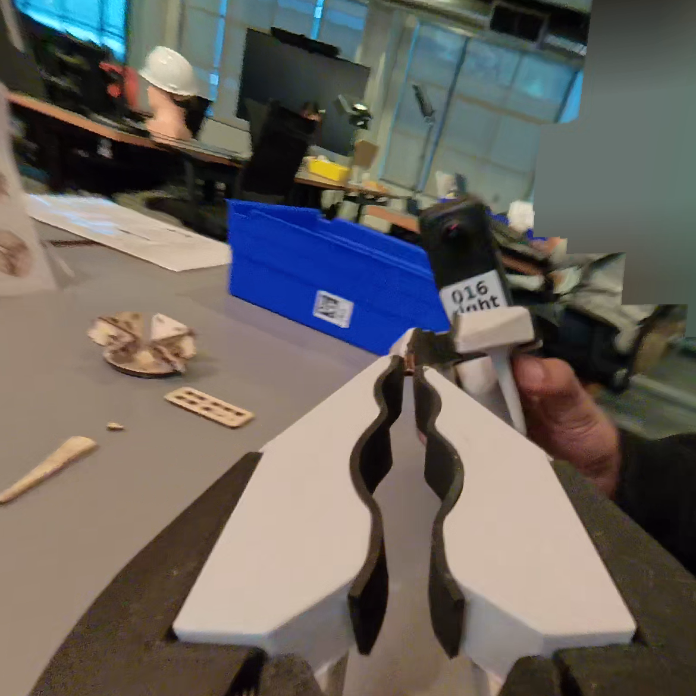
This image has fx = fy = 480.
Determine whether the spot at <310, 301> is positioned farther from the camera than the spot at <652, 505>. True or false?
true
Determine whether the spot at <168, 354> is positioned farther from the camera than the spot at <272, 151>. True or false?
false
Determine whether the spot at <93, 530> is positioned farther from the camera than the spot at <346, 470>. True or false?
true
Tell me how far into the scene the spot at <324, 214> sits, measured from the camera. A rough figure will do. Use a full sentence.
The range from the camera to the spot at <324, 214> is 486 centimetres.
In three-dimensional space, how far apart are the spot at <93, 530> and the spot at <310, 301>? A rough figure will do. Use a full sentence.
The segment joining the spot at <93, 530> and the spot at <310, 301> has a length of 37 centimetres.
